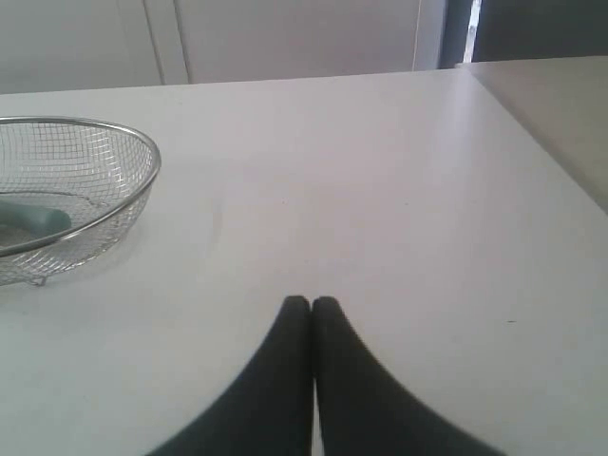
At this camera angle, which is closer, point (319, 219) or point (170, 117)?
point (319, 219)

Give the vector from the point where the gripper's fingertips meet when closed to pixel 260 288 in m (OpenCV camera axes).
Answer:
(-0.031, 0.028, 0.228)

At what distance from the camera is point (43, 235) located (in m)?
0.387

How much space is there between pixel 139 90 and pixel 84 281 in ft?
1.289

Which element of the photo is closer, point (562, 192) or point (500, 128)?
point (562, 192)

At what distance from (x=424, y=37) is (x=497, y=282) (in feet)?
2.673

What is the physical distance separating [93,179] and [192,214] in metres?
0.109

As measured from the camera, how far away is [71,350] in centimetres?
30.5

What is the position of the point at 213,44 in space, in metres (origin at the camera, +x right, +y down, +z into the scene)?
(-0.195, -0.355, 1.022)

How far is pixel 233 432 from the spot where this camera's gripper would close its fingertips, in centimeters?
5.7

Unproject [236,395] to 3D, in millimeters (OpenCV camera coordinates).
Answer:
(-11, 30, 75)

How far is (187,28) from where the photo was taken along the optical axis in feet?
3.287

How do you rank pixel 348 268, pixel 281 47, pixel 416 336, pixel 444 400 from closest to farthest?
pixel 444 400 < pixel 416 336 < pixel 348 268 < pixel 281 47

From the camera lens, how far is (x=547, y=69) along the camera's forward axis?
71.8 centimetres

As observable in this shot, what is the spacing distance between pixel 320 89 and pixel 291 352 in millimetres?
613

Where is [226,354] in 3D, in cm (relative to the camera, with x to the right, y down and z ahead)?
(-4.9, 9.4, 30.1)

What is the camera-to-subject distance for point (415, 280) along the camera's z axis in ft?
1.159

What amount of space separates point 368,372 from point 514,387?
239 mm

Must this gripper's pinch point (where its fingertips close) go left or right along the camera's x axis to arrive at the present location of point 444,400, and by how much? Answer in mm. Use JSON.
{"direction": "right", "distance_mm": 82}

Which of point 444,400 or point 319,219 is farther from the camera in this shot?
point 319,219

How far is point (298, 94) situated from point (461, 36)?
21.72 inches

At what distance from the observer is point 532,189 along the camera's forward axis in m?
0.451

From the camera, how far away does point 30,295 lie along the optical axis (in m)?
0.342

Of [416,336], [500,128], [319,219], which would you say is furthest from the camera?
[500,128]

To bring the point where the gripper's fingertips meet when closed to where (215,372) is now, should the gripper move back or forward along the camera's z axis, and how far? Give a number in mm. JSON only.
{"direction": "forward", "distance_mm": 170}

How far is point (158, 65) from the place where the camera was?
1.043 metres

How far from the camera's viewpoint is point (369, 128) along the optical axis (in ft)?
1.848
